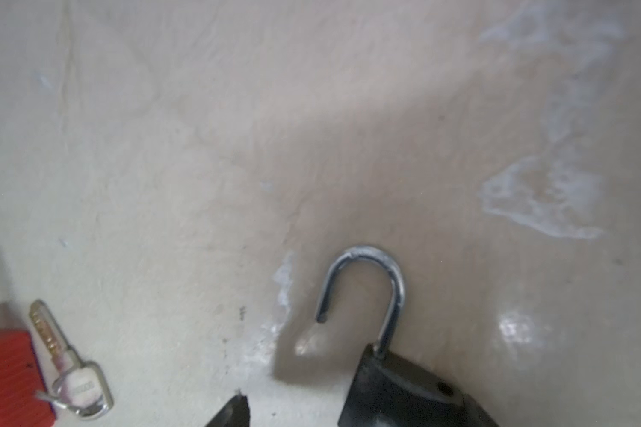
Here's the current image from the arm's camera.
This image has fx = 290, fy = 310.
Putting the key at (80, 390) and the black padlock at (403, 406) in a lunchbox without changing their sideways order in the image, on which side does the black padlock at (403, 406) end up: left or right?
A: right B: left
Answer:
A: right
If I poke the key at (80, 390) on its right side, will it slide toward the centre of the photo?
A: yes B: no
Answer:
B: no
